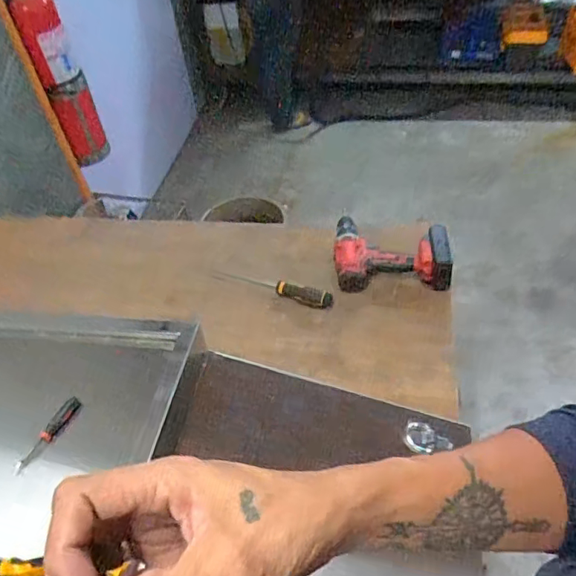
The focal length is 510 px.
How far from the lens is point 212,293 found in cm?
95.2

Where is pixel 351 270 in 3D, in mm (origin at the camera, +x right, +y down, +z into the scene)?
(114, -32, 909)

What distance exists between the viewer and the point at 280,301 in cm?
91.8

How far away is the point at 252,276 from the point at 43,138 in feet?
2.865

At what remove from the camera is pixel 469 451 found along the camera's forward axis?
32.3cm

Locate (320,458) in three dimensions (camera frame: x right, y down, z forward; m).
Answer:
(0.038, 0.196, 0.586)

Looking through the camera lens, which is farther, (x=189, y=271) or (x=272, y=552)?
(x=189, y=271)

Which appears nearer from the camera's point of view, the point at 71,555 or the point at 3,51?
the point at 71,555

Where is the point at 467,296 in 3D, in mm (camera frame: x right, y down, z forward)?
(623, 28, 1769)

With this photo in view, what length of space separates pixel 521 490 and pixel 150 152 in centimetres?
177.3

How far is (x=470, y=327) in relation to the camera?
5.491 ft

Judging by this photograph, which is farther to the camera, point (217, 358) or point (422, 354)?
point (422, 354)

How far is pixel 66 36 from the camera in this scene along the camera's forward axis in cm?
149.5

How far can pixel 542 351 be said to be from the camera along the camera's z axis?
1613 millimetres

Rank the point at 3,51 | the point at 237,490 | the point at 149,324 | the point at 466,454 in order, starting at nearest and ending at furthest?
the point at 237,490 < the point at 466,454 < the point at 149,324 < the point at 3,51

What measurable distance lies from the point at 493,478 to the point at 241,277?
696mm

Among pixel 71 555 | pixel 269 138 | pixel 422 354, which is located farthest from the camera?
pixel 269 138

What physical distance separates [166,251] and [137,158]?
97.6 centimetres

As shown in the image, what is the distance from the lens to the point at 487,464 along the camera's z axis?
1.046 ft

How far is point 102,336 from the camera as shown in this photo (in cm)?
57.9

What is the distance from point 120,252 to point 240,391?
21.37 inches

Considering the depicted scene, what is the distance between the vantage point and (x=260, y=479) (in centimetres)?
24.7

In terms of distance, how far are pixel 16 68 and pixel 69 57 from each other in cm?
23.5
